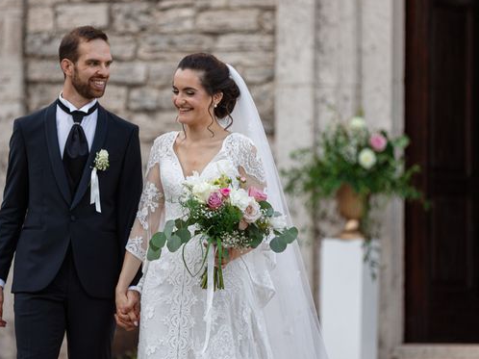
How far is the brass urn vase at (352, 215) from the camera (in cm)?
1102.0
